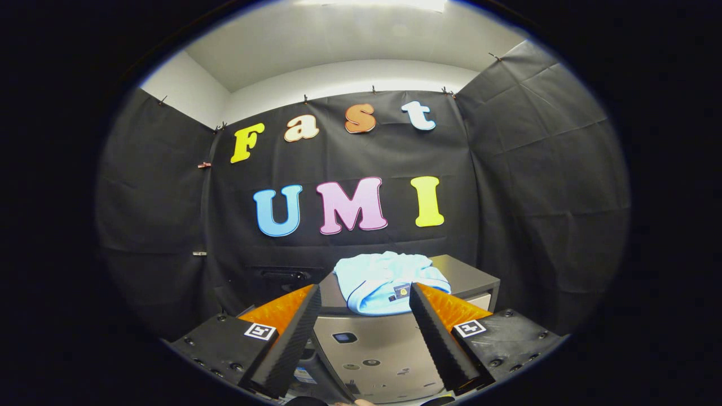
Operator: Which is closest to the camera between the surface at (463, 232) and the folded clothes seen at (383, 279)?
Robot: the folded clothes seen at (383, 279)
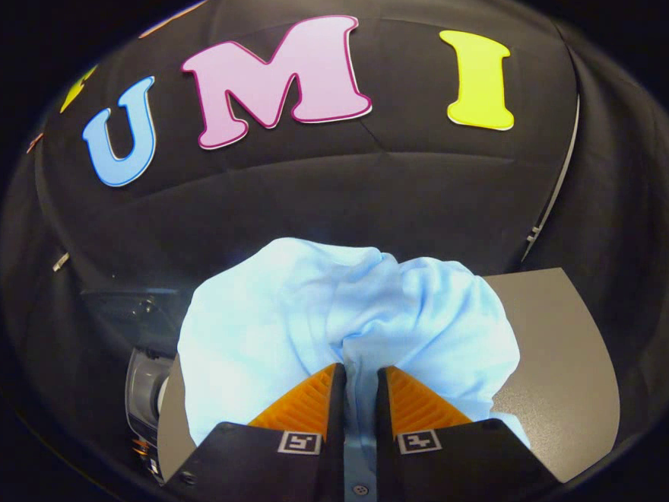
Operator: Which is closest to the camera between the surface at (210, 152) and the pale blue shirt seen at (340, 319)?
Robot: the pale blue shirt seen at (340, 319)
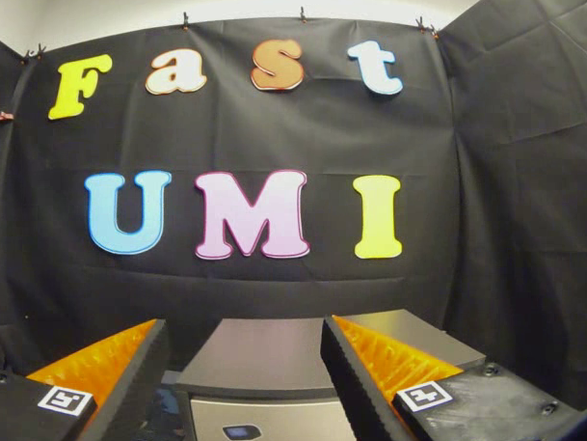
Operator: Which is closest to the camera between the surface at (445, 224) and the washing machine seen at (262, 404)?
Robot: the washing machine seen at (262, 404)
